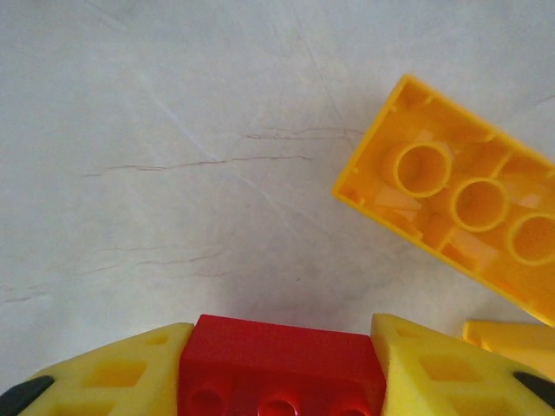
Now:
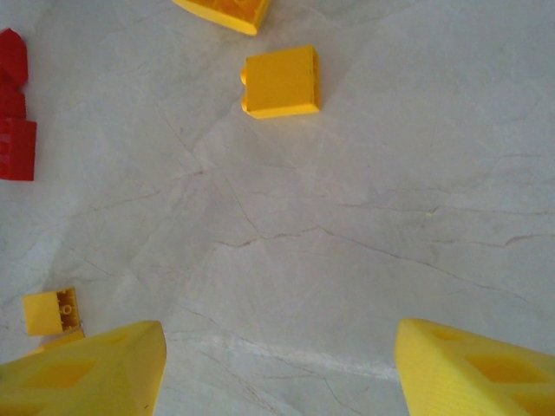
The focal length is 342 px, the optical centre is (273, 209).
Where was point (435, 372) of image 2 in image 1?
on the gripper
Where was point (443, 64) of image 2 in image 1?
out of view
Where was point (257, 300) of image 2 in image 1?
out of view
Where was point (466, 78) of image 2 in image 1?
out of view
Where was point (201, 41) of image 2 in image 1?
[352, 244]
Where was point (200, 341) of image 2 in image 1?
out of view
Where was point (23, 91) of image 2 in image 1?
out of view
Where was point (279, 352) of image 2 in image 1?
out of view
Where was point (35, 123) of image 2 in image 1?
out of view
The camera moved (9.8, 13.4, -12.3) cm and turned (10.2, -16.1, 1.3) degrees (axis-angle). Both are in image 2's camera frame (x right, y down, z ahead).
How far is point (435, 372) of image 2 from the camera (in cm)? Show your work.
Match in image 1: it moves with the camera, so can't triangulate
Estimated depth ~ 7.1 cm
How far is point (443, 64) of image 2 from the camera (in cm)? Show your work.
Match in image 1: out of view, so can't triangulate
Estimated depth ~ 16.6 cm
